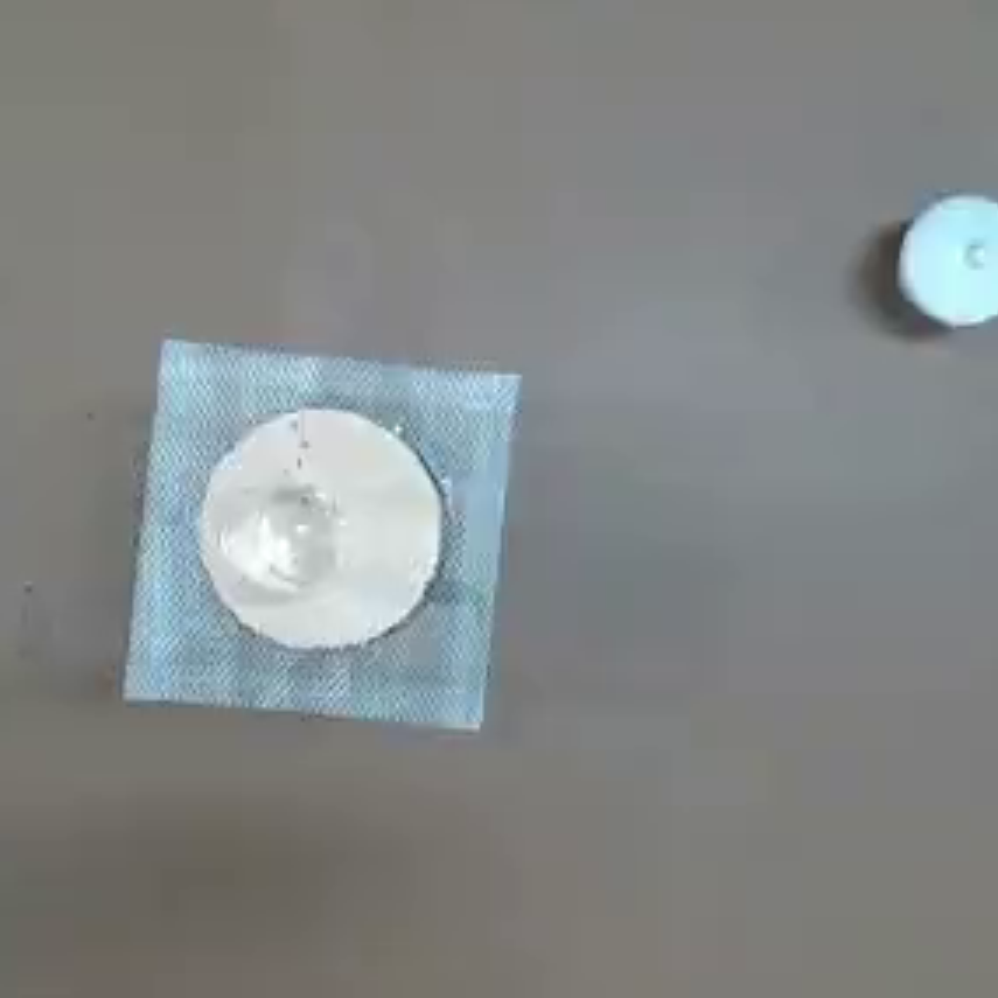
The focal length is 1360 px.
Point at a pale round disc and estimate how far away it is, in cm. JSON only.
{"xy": [320, 513], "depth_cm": 46.5}
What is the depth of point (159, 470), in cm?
47.3
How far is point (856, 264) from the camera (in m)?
0.582
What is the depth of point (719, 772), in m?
0.596
